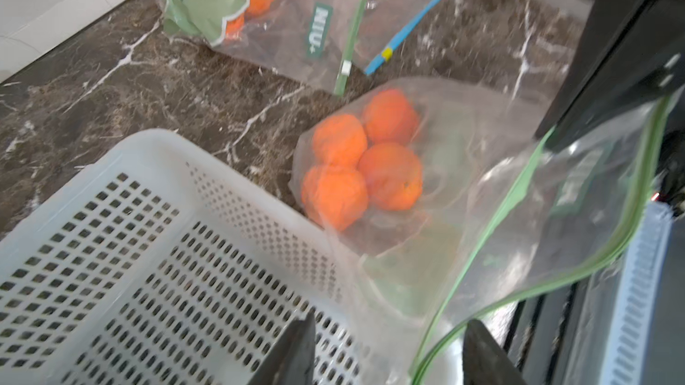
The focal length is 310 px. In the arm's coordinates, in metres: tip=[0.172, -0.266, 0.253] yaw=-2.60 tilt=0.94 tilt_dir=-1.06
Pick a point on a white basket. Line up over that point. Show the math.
White basket: pixel (115, 321)
Going straight down, the gripper lands at: (374, 329)
Error right in the image ~ -0.256 m
Error up in the image ~ 0.007 m
Image right, in the arm's axes = (cos(yaw), sin(yaw)) = (cos(-2.60), sin(-2.60)) = (-0.857, -0.516)
Image up, in the arm's axes = (-sin(yaw), cos(yaw)) = (0.516, -0.857)
Move = error right * image right + error up * image up = -0.256 * (-0.857, -0.516) + 0.007 * (0.516, -0.857) = (0.223, 0.126) m
New position = tip + move = (0.172, -0.266) + (0.223, 0.126) = (0.395, -0.140) m
Length of the move = sqrt(0.223**2 + 0.126**2) = 0.256 m
Already lined up (within 0.02 m)? 0.256 >= 0.02, so no
